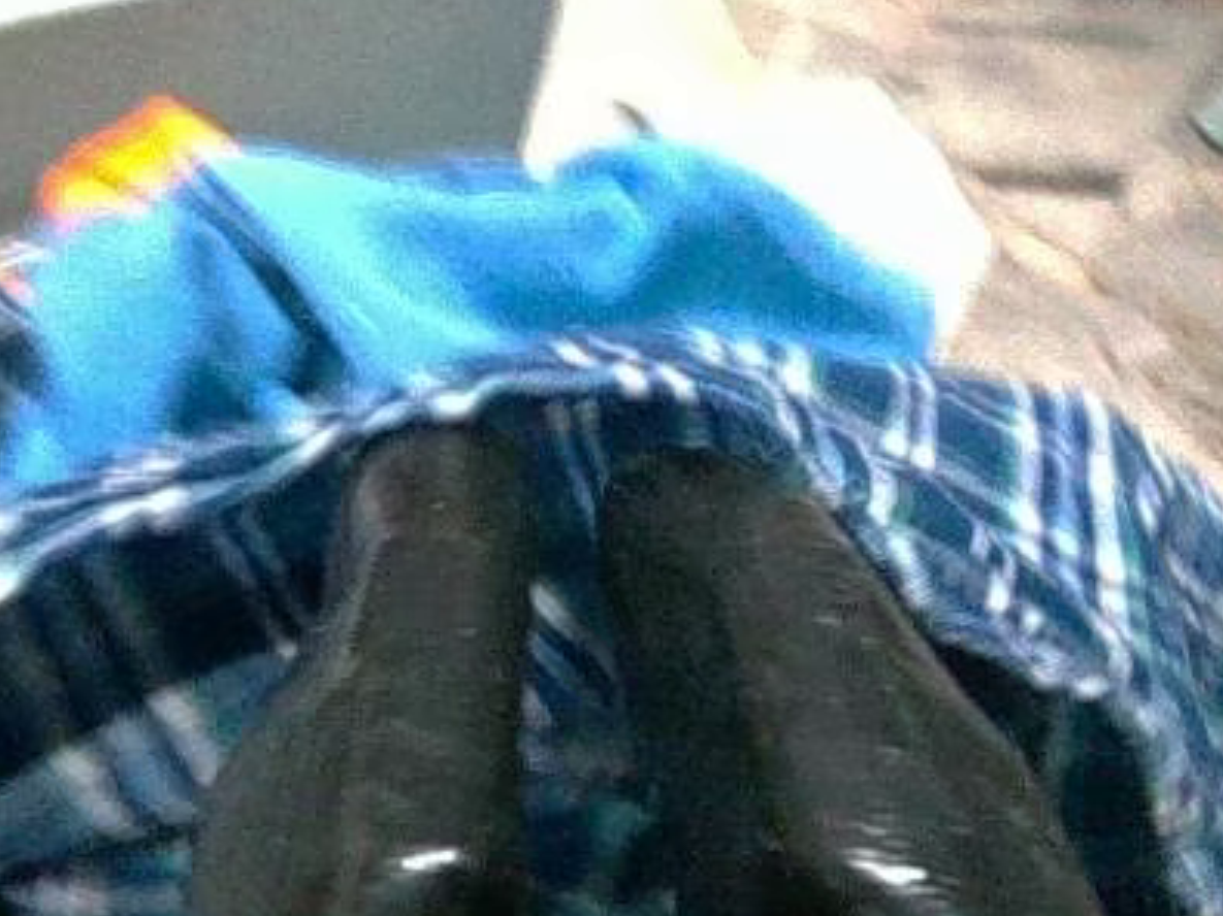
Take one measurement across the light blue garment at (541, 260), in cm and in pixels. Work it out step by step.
Actual size ≈ 11.6 cm
Edges: (37, 333), (819, 220)
Size in the image = √((819 − 37)² + (333 − 220)²) = 790 px
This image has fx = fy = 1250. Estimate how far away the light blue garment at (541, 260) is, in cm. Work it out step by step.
Distance = focal length × actual size ÷ size in the image = 1250 × 11.6 ÷ 790 = 18.4 cm
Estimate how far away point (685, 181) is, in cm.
18.7
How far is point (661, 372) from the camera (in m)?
0.10
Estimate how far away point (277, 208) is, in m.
0.19
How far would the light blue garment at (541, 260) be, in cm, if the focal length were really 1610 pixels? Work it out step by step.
Distance = focal length × actual size ÷ size in the image = 1610 × 11.6 ÷ 790 = 23.6 cm
